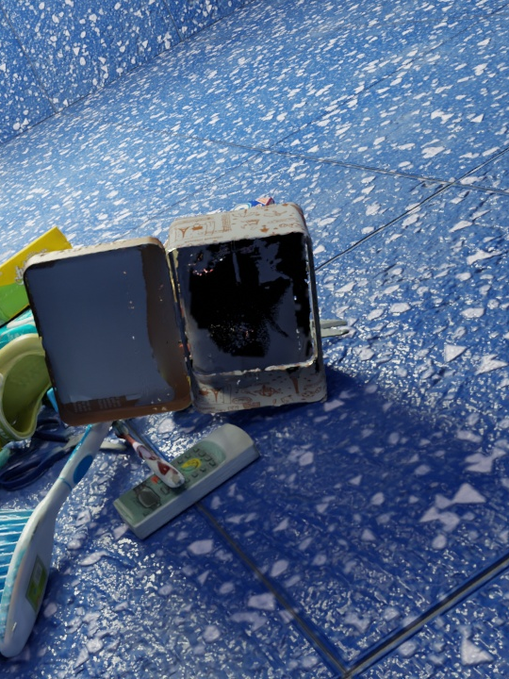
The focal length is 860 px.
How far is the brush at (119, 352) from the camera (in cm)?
95.5
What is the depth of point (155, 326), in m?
0.766
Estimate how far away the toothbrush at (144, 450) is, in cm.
81.9
